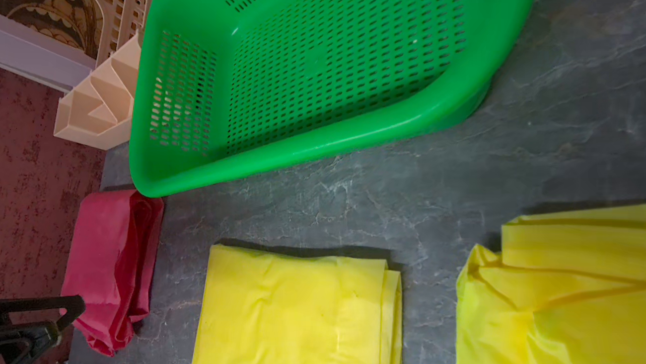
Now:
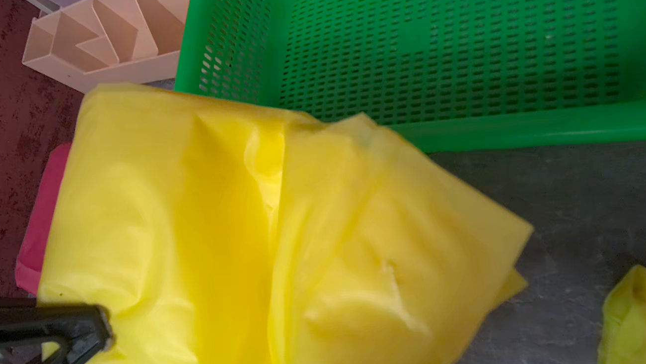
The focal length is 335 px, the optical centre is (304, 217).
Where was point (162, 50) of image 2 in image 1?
hidden
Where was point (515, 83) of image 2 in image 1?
[387, 89]
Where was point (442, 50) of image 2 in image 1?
[335, 70]
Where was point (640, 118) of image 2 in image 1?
[385, 120]
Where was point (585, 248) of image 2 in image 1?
[447, 233]
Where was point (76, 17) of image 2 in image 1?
[85, 91]
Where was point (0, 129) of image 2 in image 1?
[46, 189]
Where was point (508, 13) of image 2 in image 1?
[381, 26]
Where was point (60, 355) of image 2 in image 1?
moved
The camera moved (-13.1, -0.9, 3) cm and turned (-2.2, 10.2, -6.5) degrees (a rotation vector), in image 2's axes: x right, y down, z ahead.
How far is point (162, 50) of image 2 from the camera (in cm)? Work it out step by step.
Match in image 1: hidden, so can't triangulate
Depth: about 42.7 cm
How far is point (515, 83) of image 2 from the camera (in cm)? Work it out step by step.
Match in image 1: (387, 89)
Lens distortion: small, but non-square pixels can throw off triangulation
Depth: about 25.6 cm
